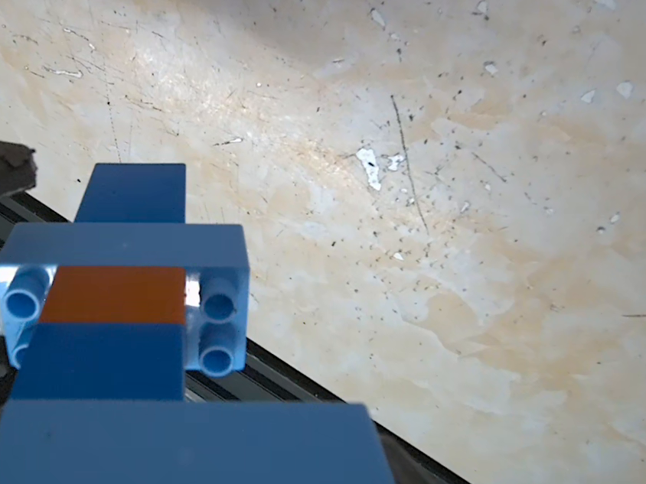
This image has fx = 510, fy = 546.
> Given point <466, 457> and point <259, 146>, return the one closer to the camera.
point <259, 146>
> How far do you reckon point <521, 483> is from point <259, 146>, in millimetres? A rough figure will do. Write numbers in words.
two hundred thirty millimetres
> Compare the depth of point <47, 276> and point <429, 375>. Which is farther?
point <429, 375>
> Report the depth value at point <521, 483>. Give it in millimetres. A rough figure will do. Write numbers in words.
three hundred forty-four millimetres
> Is point <216, 56> less than 100 millimetres out from the lens?
no
> How far into the scene is point <609, 89>, counting from the camera, in millimetres? A rough figure will do. Write numbers in words.
two hundred thirty-four millimetres
> Please give distance of point <609, 89> from point <47, 276>. Give it in millimetres. A rough figure will do. Write numbers in words.
two hundred twenty-one millimetres
